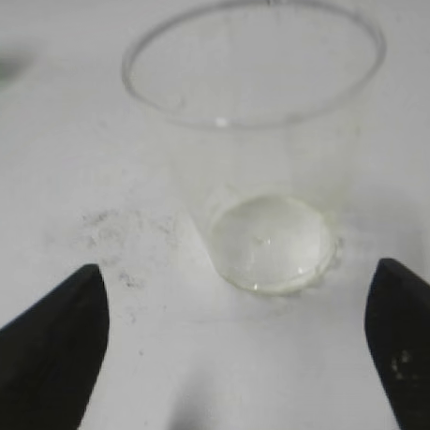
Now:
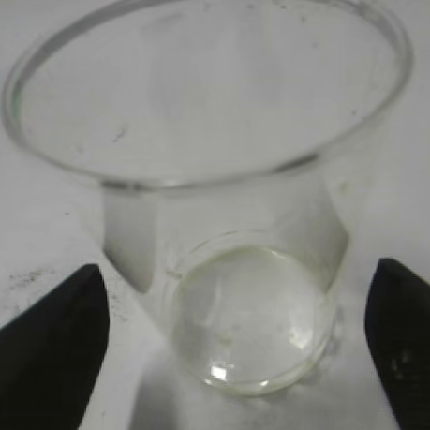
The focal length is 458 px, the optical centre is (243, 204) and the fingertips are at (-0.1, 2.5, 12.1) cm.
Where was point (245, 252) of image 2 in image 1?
[268, 198]
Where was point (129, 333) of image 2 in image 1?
[180, 254]
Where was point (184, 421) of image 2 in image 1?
[224, 310]
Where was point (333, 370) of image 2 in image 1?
[335, 279]
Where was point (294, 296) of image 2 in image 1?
[305, 226]
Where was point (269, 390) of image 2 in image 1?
[287, 291]
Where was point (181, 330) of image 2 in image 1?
[220, 250]
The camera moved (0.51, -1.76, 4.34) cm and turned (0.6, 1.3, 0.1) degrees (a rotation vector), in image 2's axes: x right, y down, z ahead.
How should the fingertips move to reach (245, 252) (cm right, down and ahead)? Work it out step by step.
Match in image 1: (268, 198)
Lens distortion: small
With the camera's turn undone = (268, 198) rotated by (-0.6, -1.3, -0.1) degrees = (258, 203)
Parallax in y = 203 - 252 = -49 px
Pixels from centre = 203 - 204 = -1 px
Depth = (focal length * move down - pixels from centre * move ahead) / parallax = (458 * (-1.76) - (-1) * 4.34) / (-49) = (-806.08 - (-4.34)) / (-49) = -801.74 / (-49) = 16.4 cm
Right of the camera = (x - centre x) * depth / focal length = (245 - 243) * 16.4 / 458 = 0.1 cm
Down from the camera = (y - centre y) * depth / focal length = (252 - 204) * 16.4 / 458 = 1.7 cm
Offset = (right, down, depth) - fingertips = (0.1, 1.7, 16.4) - (-0.1, 2.5, 12.1) = (0.2, -0.8, 4.3) cm
Between the fingers? no
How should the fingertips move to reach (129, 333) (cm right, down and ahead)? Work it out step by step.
Match in image 1: (180, 254)
Lens distortion: small
With the camera's turn undone = (180, 254) rotated by (-0.6, -1.3, -0.1) degrees = (169, 259)
Parallax in y = 259 - 333 = -74 px
Pixels from centre = 259 - 204 = 55 px
Depth = (focal length * move down - pixels from centre * move ahead) / parallax = (458 * (-1.76) - 55 * 4.34) / (-74) = (-806.08 - 238.7) / (-74) = -1044.78 / (-74) = 14.1 cm
Right of the camera = (x - centre x) * depth / focal length = (129 - 243) * 14.1 / 458 = -3.5 cm
Down from the camera = (y - centre y) * depth / focal length = (333 - 204) * 14.1 / 458 = 4.0 cm
Offset = (right, down, depth) - fingertips = (-3.5, 4.0, 14.1) - (-0.1, 2.5, 12.1) = (-3.4, 1.5, 2.0) cm
Between the fingers? no
